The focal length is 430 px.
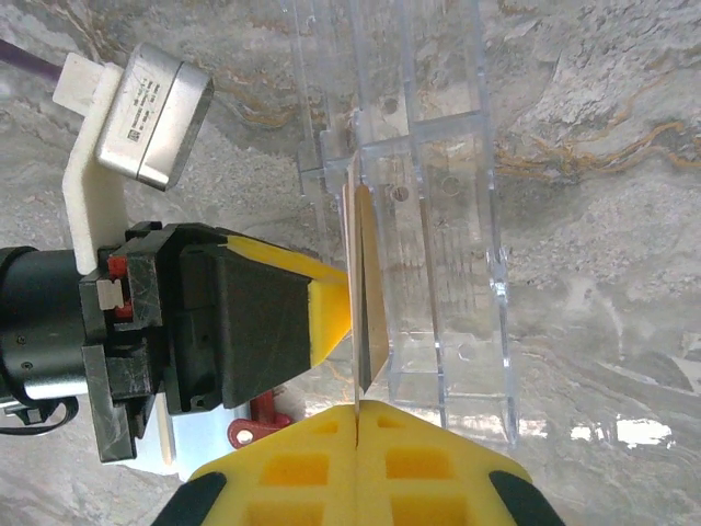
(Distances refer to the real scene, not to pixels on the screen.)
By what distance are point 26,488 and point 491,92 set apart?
0.526 m

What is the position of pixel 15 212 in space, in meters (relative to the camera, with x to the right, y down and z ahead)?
(-0.277, -0.043, 0.350)

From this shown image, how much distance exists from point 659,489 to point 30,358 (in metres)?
0.274

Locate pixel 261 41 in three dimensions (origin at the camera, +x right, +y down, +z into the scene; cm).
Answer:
(-5.2, -12.8, 24.4)

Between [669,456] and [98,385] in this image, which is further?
[669,456]

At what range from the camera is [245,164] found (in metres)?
0.261

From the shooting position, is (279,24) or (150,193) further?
(150,193)

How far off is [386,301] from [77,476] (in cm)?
34.1

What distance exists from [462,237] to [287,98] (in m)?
0.126

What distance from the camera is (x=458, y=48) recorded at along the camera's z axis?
0.206m

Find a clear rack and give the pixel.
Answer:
[438, 218]

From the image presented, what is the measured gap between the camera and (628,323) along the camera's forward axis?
7.77 inches

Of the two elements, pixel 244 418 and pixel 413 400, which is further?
pixel 244 418

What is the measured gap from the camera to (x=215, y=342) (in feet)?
0.528

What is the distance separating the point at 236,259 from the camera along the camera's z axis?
0.153 meters

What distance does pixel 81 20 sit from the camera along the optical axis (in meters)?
0.291

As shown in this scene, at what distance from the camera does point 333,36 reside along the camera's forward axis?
22.8cm

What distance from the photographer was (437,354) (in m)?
0.235
